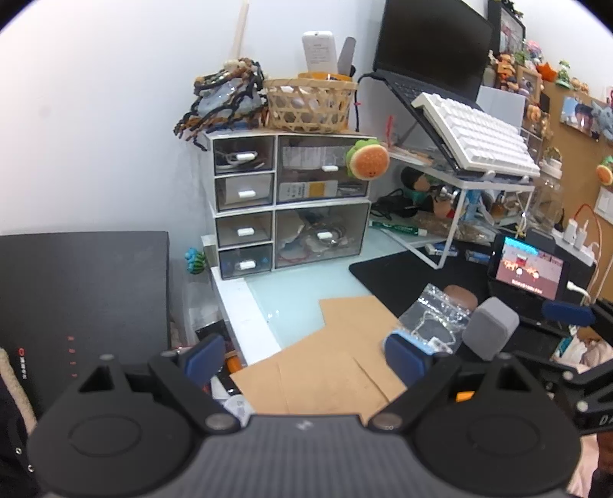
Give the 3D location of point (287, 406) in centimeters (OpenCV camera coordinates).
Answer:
(-1.5, 11.9, 22.7)

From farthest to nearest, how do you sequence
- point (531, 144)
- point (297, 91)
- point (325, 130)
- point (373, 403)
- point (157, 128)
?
point (531, 144) → point (157, 128) → point (325, 130) → point (297, 91) → point (373, 403)

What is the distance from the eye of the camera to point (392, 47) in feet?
1.215

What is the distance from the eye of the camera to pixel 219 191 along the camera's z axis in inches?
12.24

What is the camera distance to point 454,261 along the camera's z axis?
17.73 inches

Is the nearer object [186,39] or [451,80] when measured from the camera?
[186,39]

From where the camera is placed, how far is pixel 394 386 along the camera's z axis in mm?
246

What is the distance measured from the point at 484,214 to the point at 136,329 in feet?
2.579

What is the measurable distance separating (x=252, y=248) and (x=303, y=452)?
0.330 metres

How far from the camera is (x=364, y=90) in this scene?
47.3 centimetres

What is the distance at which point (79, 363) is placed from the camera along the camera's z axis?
0.297 metres

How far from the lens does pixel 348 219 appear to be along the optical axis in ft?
1.342

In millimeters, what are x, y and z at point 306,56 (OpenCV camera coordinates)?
(3, -310, 325)

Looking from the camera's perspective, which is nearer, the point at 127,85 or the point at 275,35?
the point at 127,85

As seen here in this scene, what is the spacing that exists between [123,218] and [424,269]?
50.4 centimetres

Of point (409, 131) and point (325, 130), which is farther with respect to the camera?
point (409, 131)

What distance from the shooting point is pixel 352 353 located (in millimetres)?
282

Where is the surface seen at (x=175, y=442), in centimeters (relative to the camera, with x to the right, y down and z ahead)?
(-2.8, 3.8, 4.9)

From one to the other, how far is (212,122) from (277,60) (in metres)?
0.188

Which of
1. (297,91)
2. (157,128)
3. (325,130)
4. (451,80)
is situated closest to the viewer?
(297,91)

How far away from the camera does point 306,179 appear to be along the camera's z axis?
1.168ft

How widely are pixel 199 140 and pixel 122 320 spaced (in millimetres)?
276

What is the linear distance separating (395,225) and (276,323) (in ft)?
1.118
